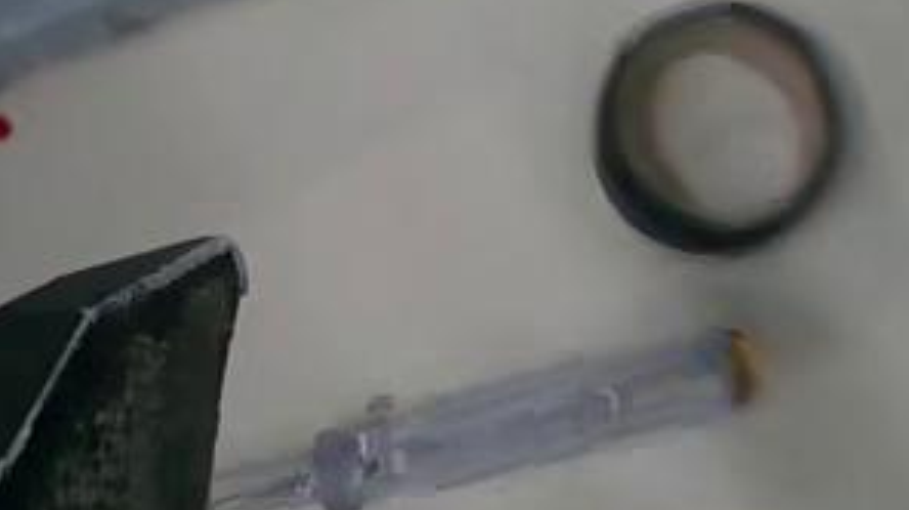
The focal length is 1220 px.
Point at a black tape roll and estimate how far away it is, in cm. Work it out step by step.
Position in the image: (652, 201)
Endpoints: (597, 127), (842, 127)
Apparent size = 842 - 597 = 245 px
Actual size ≈ 4.3 cm
Distance = focal length · actual size / apparent size = 1220 · 4.3 / 245 = 21.4 cm
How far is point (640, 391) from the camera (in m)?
0.20
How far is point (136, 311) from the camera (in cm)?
7.9
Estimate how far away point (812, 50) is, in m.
0.22
